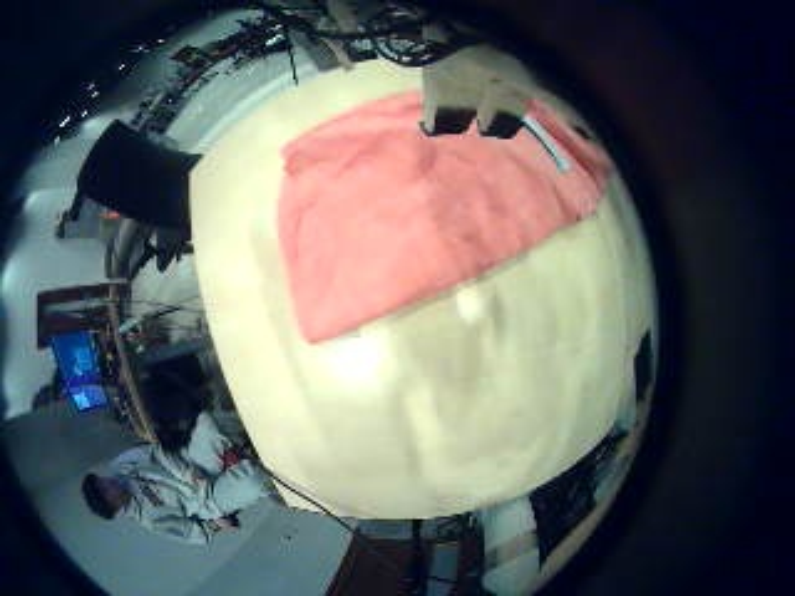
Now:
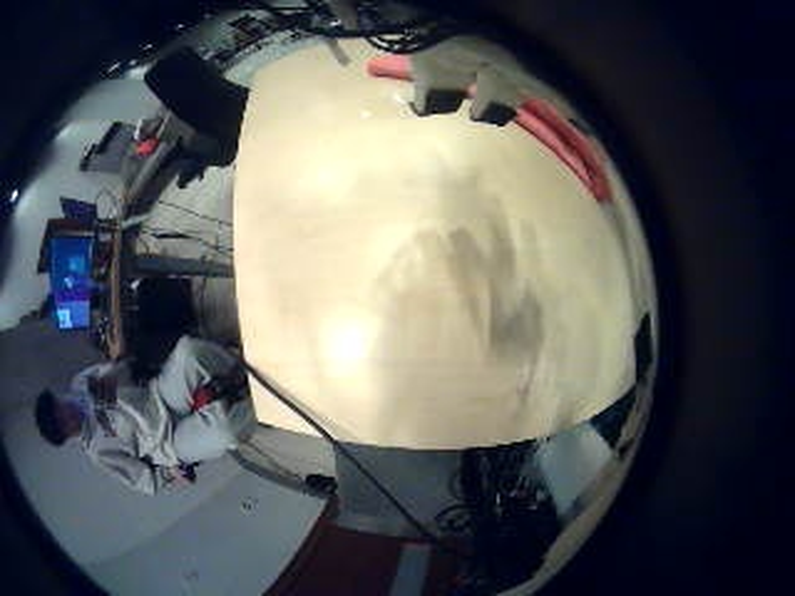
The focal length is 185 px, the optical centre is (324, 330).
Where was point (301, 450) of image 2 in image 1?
hidden
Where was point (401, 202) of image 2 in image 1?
[344, 421]
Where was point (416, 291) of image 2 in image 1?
[360, 466]
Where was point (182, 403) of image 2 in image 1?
[214, 466]
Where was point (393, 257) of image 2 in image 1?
[344, 450]
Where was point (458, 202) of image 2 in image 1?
[384, 421]
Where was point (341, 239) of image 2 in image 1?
[311, 436]
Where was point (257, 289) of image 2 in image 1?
[266, 447]
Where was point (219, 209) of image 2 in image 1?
hidden
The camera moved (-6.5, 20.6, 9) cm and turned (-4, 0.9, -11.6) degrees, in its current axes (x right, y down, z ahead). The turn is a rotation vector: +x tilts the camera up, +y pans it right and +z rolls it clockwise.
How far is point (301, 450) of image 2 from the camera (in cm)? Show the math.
Same point in image 1: hidden, so can't triangulate
Estimated depth ≈ 121.2 cm
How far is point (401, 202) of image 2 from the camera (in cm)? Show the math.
Same point in image 1: (344, 421)
Lens distortion: too large to triangulate
Estimated depth ≈ 13.0 cm
